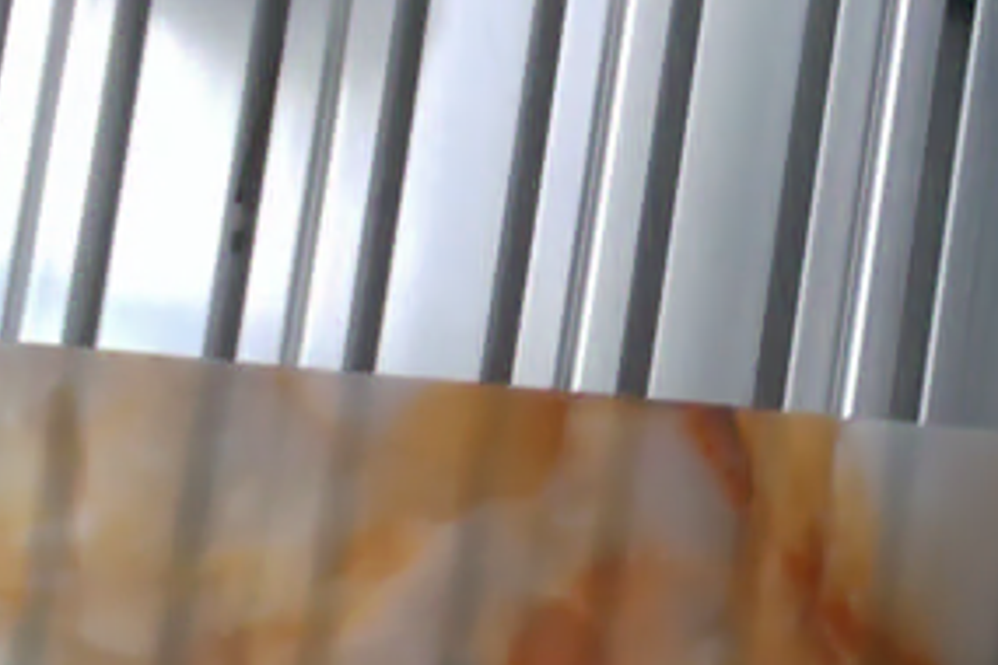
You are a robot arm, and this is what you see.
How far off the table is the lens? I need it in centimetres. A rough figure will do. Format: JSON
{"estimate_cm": 45}
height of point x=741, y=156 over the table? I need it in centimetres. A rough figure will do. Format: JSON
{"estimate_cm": 0}
